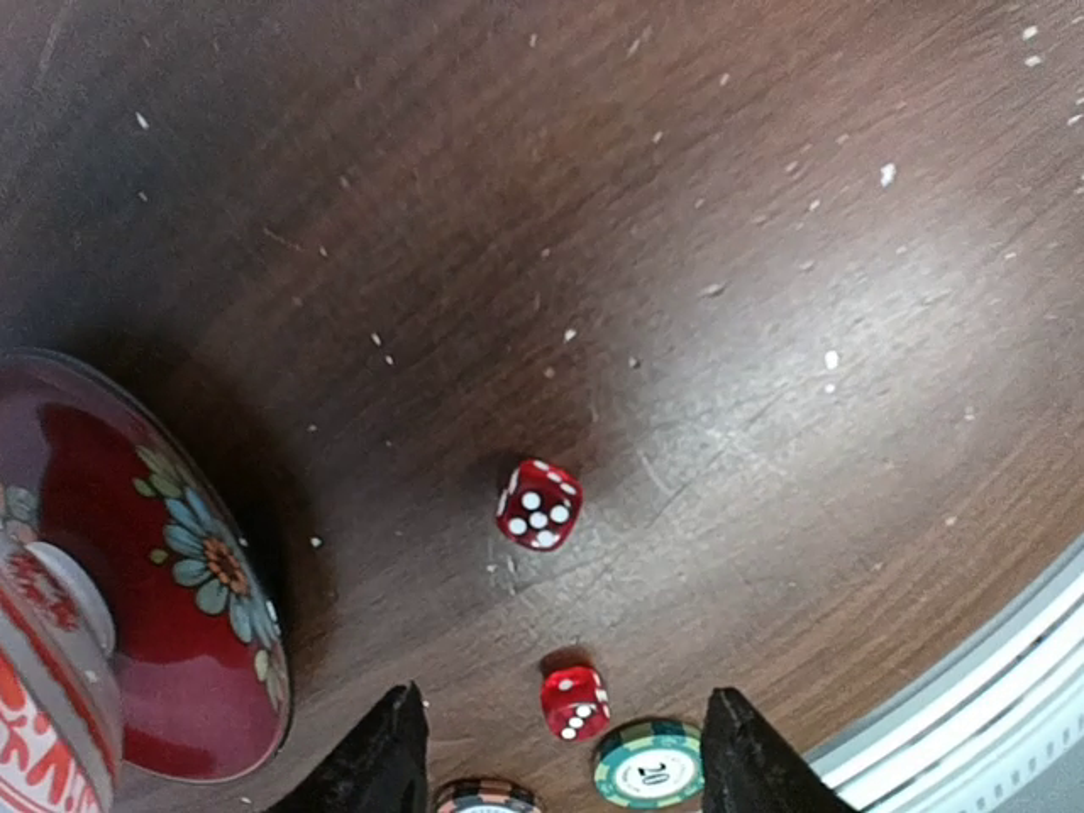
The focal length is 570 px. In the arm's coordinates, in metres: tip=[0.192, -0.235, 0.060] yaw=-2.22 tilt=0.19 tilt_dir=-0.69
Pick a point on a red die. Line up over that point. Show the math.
Red die: pixel (539, 503)
Spot straight below the gripper: (560, 578)
Error right in the image ≈ -0.006 m
Error up in the image ≈ 0.027 m
Image right, in the arm's axes = (cos(yaw), sin(yaw)) = (cos(-2.22), sin(-2.22)) = (-0.605, -0.797)
Image up, in the arm's axes = (-sin(yaw), cos(yaw)) = (0.797, -0.605)
Move = error right × image right + error up × image up = -0.006 × (-0.605, -0.797) + 0.027 × (0.797, -0.605) = (0.025, -0.012) m
Target = tip + move = (0.192, -0.235) + (0.025, -0.012) = (0.217, -0.247) m
Distance to move = √(0.025² + (-0.012)²) = 0.028 m
Already lined up (within 0.02 m)? 0.028 ≥ 0.02, so no
